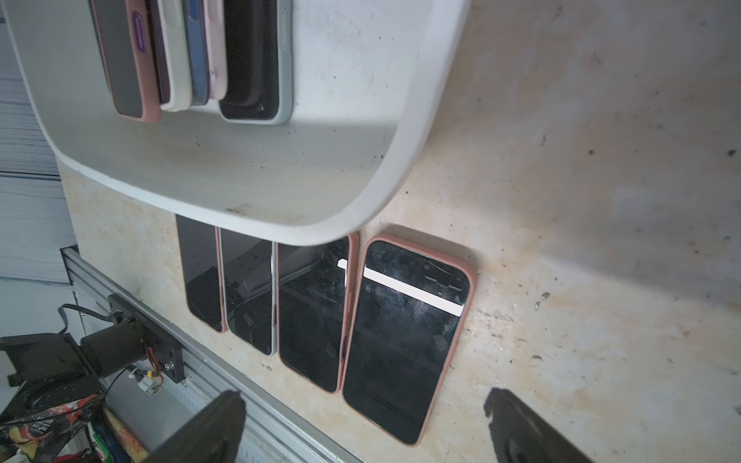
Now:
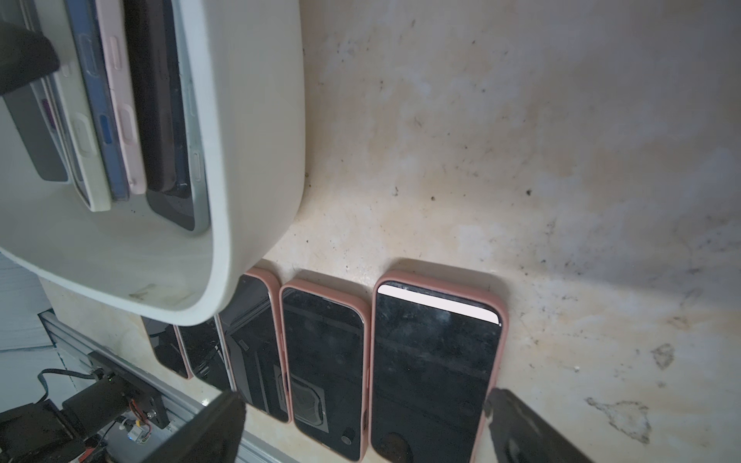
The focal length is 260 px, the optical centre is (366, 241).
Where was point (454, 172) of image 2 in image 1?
[630, 122]
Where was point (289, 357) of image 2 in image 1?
[355, 318]
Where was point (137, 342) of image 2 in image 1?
[166, 289]
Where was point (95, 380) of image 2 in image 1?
[113, 323]
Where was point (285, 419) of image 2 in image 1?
[330, 387]
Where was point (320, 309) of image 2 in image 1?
[411, 267]
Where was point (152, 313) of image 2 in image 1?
[259, 229]
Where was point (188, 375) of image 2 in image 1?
[221, 328]
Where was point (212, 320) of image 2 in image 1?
[268, 270]
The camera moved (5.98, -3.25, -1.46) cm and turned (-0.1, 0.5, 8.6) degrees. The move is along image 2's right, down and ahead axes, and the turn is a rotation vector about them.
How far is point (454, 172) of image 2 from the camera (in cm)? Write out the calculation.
Same point in image 1: (630, 122)
Lens distortion: small
With the camera's turn undone = (630, 122) rotated by (0.1, -0.5, -8.6) degrees = (605, 85)
Shift in x = 605 - 454 = 151 px
Pixels from centre = 605 - 366 = 239 px
Depth = (focal length × move right - pixels from centre × move ahead) / shift = (260 × 5.98 - 239 × (-1.46)) / 151 = (1554.8 - (-348.94)) / 151 = 1903.74 / 151 = 12.6 cm
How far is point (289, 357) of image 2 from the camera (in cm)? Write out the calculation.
Same point in image 1: (355, 318)
Lens distortion: small, but non-square pixels can throw off triangulation
Estimated depth ≈ 20.8 cm
